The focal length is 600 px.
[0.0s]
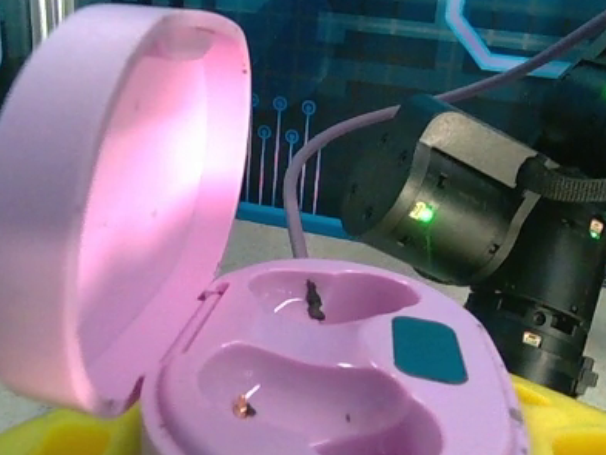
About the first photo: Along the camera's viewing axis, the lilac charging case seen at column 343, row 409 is 2.9 inches out.
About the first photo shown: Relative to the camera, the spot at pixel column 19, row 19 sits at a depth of 28.9 inches.
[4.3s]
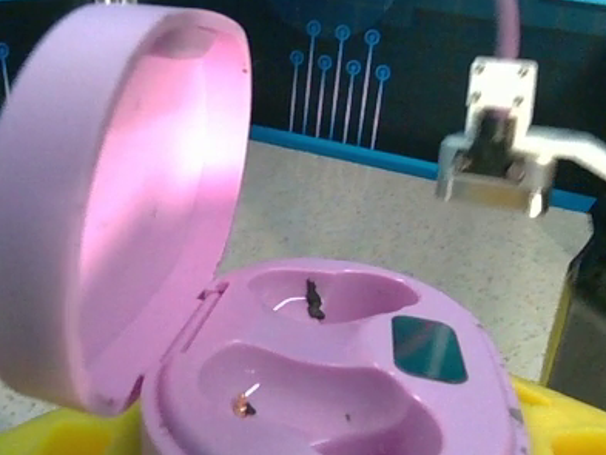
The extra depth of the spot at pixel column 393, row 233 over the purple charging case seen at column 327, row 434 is 18.6 inches.
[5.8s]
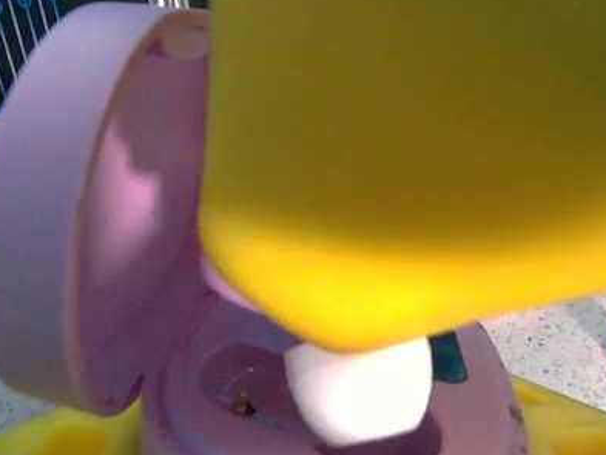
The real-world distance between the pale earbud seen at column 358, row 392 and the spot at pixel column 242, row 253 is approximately 0.6 inches.
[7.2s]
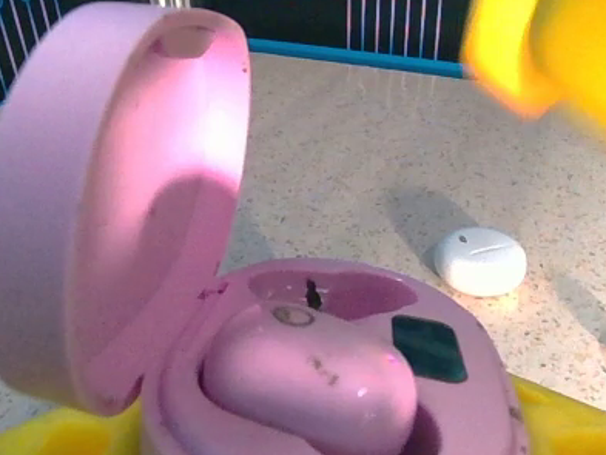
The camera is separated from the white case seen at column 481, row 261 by 12.4 inches.
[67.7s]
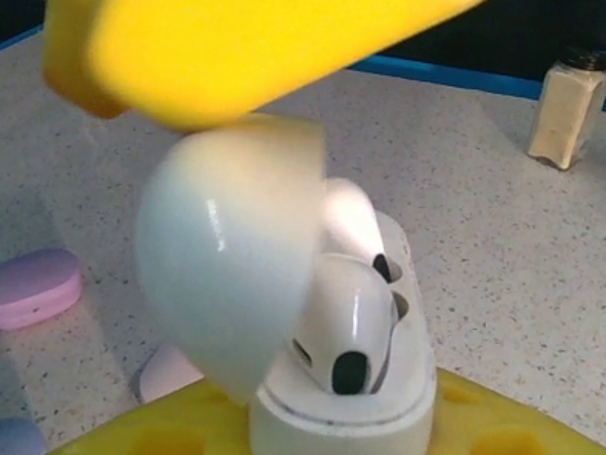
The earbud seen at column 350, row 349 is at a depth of 2.3 inches.
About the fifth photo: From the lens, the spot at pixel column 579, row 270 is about 16.1 inches away.
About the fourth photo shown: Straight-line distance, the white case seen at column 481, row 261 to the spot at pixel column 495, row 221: 3.1 inches.
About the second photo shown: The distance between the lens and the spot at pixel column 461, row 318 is 3.2 inches.
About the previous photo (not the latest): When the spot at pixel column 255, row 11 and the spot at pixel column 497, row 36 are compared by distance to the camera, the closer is the spot at pixel column 497, row 36.
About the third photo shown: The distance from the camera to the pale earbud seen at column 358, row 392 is 2.1 inches.
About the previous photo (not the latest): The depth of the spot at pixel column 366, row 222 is 15.3 inches.
